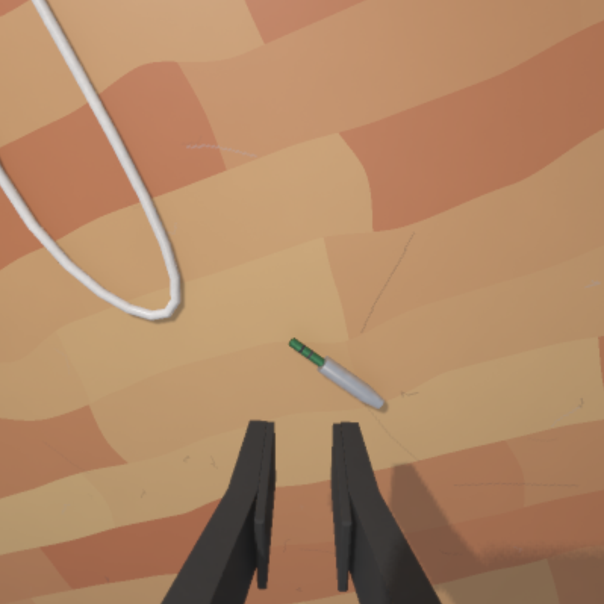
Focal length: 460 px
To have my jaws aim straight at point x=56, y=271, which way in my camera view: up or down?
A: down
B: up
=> B
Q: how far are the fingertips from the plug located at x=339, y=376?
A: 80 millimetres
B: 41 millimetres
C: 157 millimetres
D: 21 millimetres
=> B
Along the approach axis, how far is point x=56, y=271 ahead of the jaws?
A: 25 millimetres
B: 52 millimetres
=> B
